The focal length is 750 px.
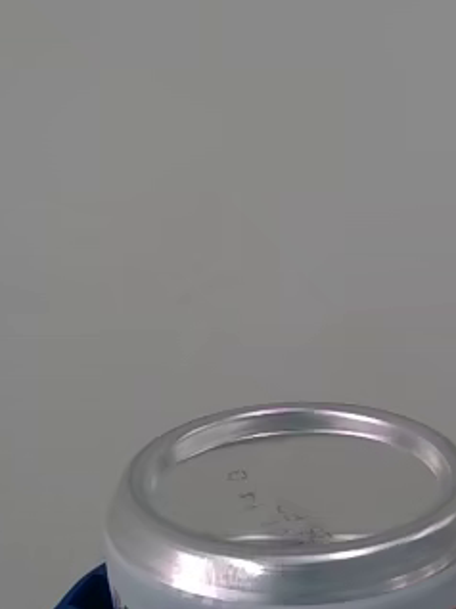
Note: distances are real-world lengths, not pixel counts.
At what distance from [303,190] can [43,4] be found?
100 millimetres

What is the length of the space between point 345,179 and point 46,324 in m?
0.111

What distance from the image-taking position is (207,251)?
0.253 metres

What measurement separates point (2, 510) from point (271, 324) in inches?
4.47

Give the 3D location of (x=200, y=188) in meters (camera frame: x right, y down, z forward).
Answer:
(-0.009, -0.038, 0.250)

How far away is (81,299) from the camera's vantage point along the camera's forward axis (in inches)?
10.12

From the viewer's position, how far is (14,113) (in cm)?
24.9

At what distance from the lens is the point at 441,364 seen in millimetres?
256

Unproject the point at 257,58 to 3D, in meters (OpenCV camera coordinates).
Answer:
(0.010, -0.080, 0.245)

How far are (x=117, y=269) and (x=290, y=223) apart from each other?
59 mm

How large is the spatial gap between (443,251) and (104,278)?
114 mm

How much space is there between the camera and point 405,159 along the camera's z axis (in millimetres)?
248

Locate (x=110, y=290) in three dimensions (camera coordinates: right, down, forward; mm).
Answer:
(-39, -5, 256)

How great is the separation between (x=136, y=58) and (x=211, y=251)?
2.59 inches

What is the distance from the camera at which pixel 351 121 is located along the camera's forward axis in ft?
0.810

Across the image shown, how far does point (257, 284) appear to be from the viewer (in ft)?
0.834

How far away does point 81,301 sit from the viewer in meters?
0.257

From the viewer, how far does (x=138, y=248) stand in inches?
9.99
